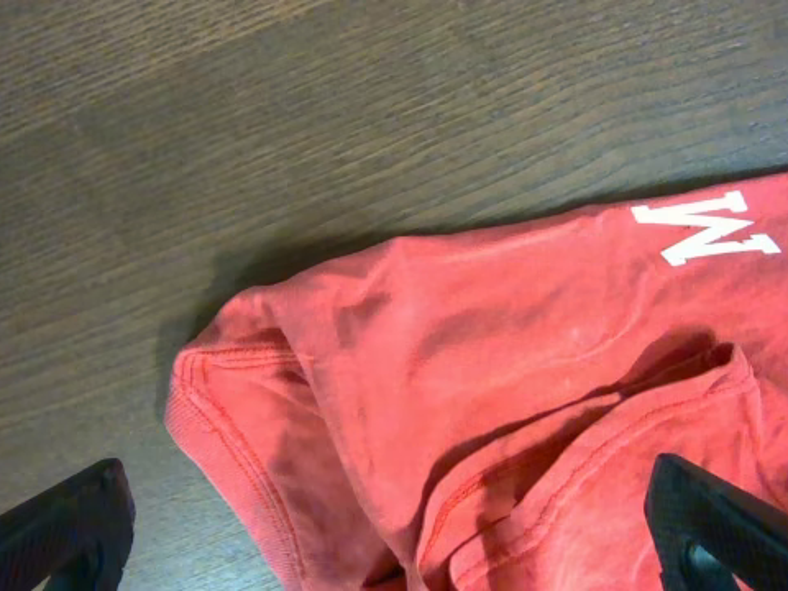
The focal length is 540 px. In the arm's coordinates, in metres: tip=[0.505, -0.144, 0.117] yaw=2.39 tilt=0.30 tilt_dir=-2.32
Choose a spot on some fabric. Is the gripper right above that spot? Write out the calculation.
Fabric: pixel (434, 396)
Going straight down, the gripper lands at: (391, 347)
Gap right in the picture: about 0.017 m
Gap up in the picture: about -0.021 m
Picture right, in the arm's axes = (cos(yaw), sin(yaw)) = (cos(2.39), sin(2.39)) = (-0.731, 0.683)
Picture up, in the arm's axes = (-sin(yaw), cos(yaw)) = (-0.683, -0.731)
Move = gap right * picture right + gap up * picture up = 0.017 * (-0.731, 0.683) + (-0.021) * (-0.683, -0.731) = (0.002, 0.027) m
Target = tip + move = (0.505, -0.144) + (0.002, 0.027) = (0.507, -0.117) m
Length of the move = sqrt(0.002^2 + 0.027^2) = 0.027 m
Lined up (within 0.02 m)? 0.027 >= 0.02, so no
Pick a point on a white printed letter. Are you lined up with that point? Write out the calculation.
White printed letter: pixel (682, 214)
Going straight down, the gripper lands at: (391, 347)
Gap right in the picture: about 0.109 m
Gap up in the picture: about 0.049 m
Picture right, in the arm's axes = (cos(yaw), sin(yaw)) = (cos(2.39), sin(2.39)) = (-0.731, 0.683)
Picture up, in the arm's axes = (-sin(yaw), cos(yaw)) = (-0.683, -0.731)
Move = gap right * picture right + gap up * picture up = 0.109 * (-0.731, 0.683) + 0.049 * (-0.683, -0.731) = (-0.113, 0.039) m
Target = tip + move = (0.505, -0.144) + (-0.113, 0.039) = (0.392, -0.105) m
Length of the move = sqrt((-0.113)^2 + 0.039^2) = 0.120 m
Lined up (within 0.02 m)? 0.120 >= 0.02, so no
